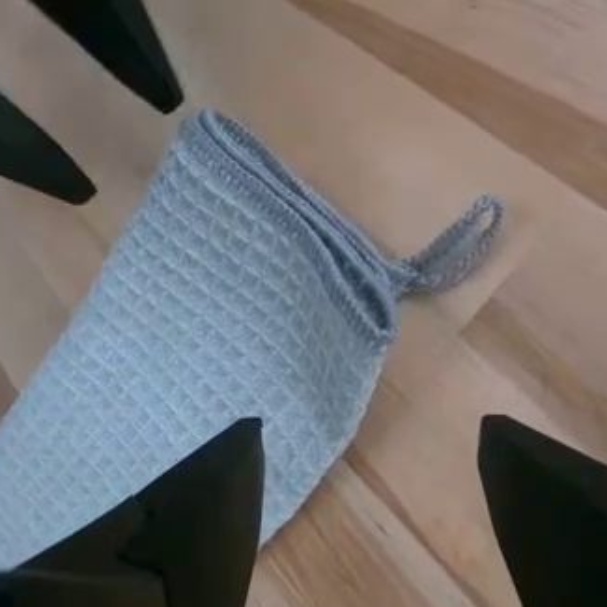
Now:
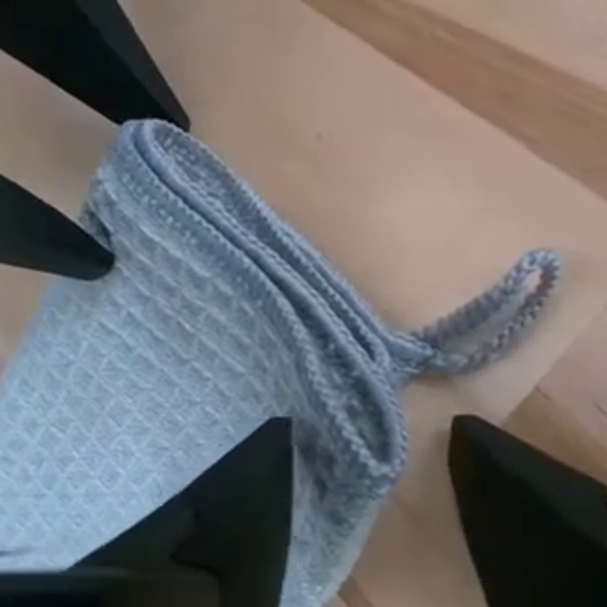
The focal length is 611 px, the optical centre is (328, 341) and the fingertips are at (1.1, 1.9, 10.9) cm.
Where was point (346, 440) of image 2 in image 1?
[358, 316]
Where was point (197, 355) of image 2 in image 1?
[241, 283]
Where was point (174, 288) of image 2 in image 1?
[227, 230]
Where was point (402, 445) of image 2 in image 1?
[395, 324]
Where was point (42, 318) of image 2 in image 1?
[116, 262]
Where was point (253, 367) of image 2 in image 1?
[286, 287]
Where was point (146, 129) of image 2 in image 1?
[208, 114]
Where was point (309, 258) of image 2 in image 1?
[328, 207]
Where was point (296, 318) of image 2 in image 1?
[322, 244]
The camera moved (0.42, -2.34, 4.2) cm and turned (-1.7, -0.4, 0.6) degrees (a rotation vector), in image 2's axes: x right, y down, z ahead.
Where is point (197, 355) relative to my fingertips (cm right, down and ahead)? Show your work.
In image 1: (241, 283)
Lens distortion: small
Corrected for the turn = (241, 283) rotated by (1.7, 0.4, -0.6) degrees = (244, 266)
Shift in y = 266 - 355 = -89 px
Pixels from centre = 266 - 341 = -75 px
Depth = (focal length * move down - pixels from centre * move ahead) / shift = (611 * (-2.34) - (-75) * 4.2) / (-89) = (-1429.74 - (-315)) / (-89) = -1114.74 / (-89) = 12.5 cm
Right of the camera = (x - centre x) * depth / focal length = (197 - 328) * 12.5 / 611 = -2.7 cm
Down from the camera = (y - centre y) * depth / focal length = (355 - 341) * 12.5 / 611 = 0.3 cm
From the fingertips = (right, down, depth) - fingertips = (-2.7, 0.3, 12.5) - (1.1, 1.9, 10.9) = (-3.8, -1.6, 1.6) cm
Between the fingers? no
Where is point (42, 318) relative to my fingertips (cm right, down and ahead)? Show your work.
In image 1: (116, 262)
Lens distortion: small
Corrected for the turn = (116, 262) rotated by (1.7, 0.4, -0.6) degrees = (119, 246)
Shift in x = 119 - 42 = 77 px
Pixels from centre = 119 - 328 = -209 px
Depth = (focal length * move right - pixels from centre * move ahead) / shift = (611 * 0.42 - (-209) * 4.2) / 77 = (256.62 - (-877.8)) / 77 = 1134.42 / 77 = 14.7 cm
Right of the camera = (x - centre x) * depth / focal length = (42 - 328) * 14.7 / 611 = -6.9 cm
Down from the camera = (y - centre y) * depth / focal length = (318 - 341) * 14.7 / 611 = -0.6 cm
From the fingertips = (right, down, depth) - fingertips = (-6.9, -0.6, 14.7) - (1.1, 1.9, 10.9) = (-8.0, -2.5, 3.8) cm
Between the fingers? no
